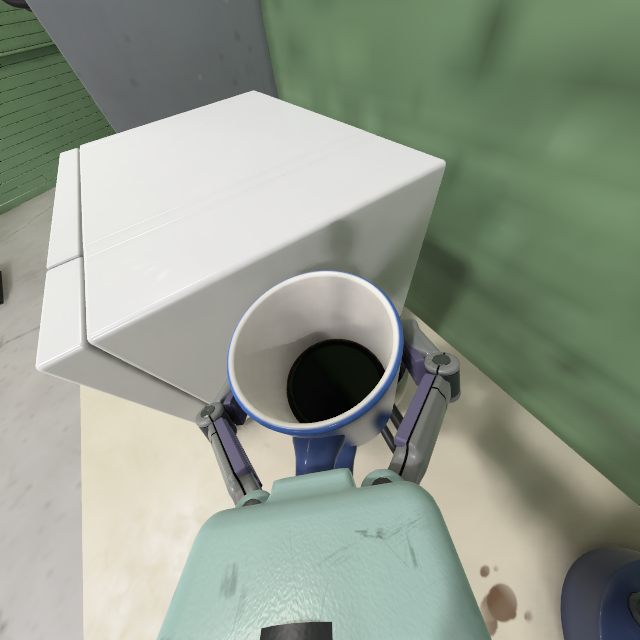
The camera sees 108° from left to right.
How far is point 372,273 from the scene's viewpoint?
0.907ft

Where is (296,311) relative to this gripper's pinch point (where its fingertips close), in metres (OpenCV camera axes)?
(-0.016, -0.025, 0.015)

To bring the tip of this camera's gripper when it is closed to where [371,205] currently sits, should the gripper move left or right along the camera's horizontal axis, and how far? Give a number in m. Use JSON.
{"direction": "right", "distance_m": 0.043}

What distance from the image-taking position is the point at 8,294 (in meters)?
2.067

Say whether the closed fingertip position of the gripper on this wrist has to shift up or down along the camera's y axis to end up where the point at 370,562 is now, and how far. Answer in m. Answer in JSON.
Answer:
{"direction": "down", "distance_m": 0.021}

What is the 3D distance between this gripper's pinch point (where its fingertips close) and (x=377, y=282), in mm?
196

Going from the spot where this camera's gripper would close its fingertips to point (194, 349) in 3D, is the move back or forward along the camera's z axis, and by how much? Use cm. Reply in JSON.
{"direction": "forward", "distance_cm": 7.2}

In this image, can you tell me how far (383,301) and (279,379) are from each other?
88 mm

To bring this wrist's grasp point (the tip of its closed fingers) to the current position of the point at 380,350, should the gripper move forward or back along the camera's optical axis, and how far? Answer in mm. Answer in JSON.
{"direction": "forward", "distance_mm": 20}

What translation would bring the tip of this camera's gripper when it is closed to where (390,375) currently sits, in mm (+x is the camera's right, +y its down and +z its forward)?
(24, 0, -43)

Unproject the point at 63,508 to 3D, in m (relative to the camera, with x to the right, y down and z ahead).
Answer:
(-1.212, 0.891, 1.098)

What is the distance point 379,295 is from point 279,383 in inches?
3.47

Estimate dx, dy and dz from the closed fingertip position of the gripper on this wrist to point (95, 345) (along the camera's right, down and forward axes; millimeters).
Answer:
(-147, -3, 23)

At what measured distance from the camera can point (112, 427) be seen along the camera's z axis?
0.389m

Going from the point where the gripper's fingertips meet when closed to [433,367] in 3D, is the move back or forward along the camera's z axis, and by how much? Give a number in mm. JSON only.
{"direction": "back", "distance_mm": 42}

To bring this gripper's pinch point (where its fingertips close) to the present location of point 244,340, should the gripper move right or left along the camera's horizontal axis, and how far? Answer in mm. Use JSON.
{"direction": "left", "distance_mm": 40}

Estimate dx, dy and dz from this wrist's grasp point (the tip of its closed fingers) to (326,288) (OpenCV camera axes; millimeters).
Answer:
(2, -38, 2)

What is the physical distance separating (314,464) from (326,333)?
0.317ft

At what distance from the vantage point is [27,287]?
2.092m

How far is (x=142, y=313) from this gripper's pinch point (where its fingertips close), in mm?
125
